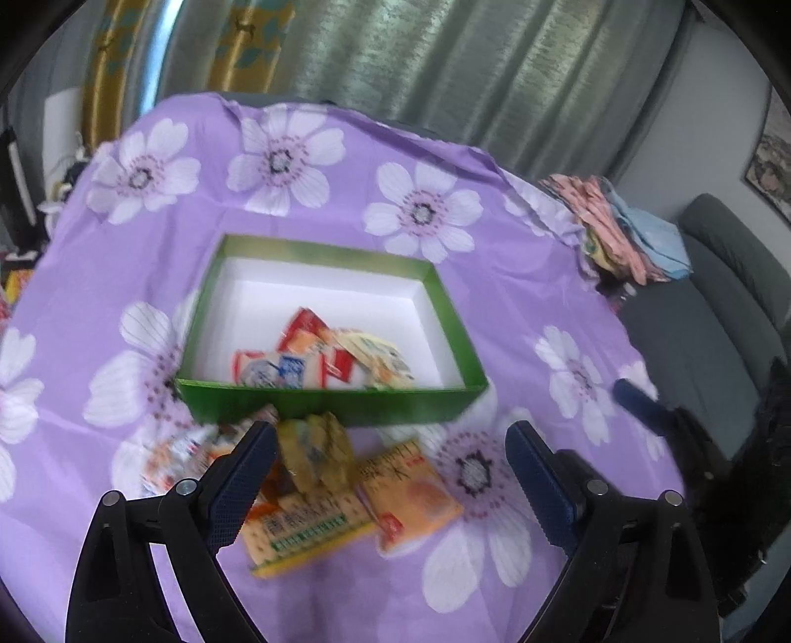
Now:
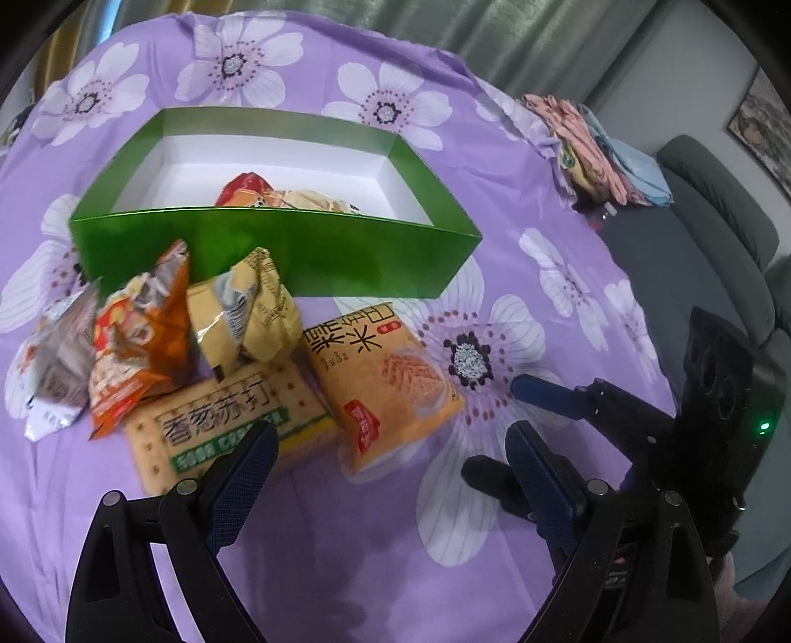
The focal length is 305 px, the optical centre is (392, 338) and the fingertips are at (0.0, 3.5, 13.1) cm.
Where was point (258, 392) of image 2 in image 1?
[327, 504]
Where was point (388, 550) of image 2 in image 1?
[401, 600]
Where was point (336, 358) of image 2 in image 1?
[379, 486]
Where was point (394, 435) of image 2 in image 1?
[412, 533]
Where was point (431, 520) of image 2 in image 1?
[432, 583]
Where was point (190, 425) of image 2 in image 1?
[284, 524]
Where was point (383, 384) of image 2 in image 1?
[408, 502]
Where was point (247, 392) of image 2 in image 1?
[320, 504]
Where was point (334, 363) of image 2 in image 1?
[377, 489]
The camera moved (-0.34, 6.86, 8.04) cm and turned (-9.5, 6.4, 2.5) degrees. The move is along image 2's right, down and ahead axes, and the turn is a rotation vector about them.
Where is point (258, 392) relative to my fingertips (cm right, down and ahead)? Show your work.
Match in image 1: (327, 504)
Lens distortion: too large to triangulate
Depth ≈ 13.7 cm
Right of the camera ≈ -6.5 cm
Down from the camera ≈ 2.6 cm
From the fingertips = (right, down, depth) - fingertips = (-6.5, 2.6, 13.7) - (0.0, 3.5, 13.1) = (-6.5, -0.9, 0.6) cm
Would closing now pinch that exact spot? no
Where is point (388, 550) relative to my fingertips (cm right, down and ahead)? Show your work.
Match in image 1: (401, 600)
Lens distortion: too large to triangulate
Depth ≈ 12.6 cm
Right of the camera ≈ -0.2 cm
Down from the camera ≈ 10.6 cm
From the fingertips = (right, down, depth) - fingertips = (-0.2, 10.6, 12.6) - (0.0, 3.5, 13.1) = (-0.2, 7.1, -0.5) cm
Would closing now pinch that exact spot? no
